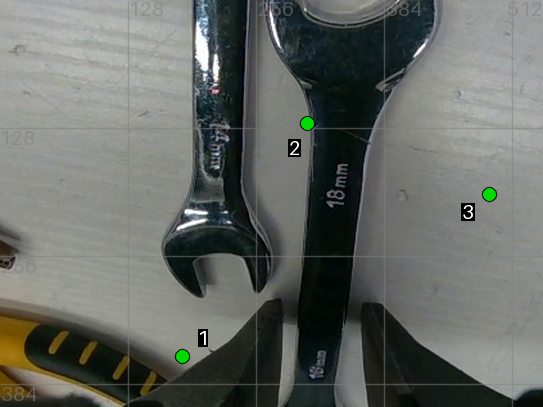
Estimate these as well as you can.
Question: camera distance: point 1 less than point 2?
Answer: no

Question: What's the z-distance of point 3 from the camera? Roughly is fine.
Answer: approx. 5 in

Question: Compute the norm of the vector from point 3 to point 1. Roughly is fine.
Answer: approx. 4 in

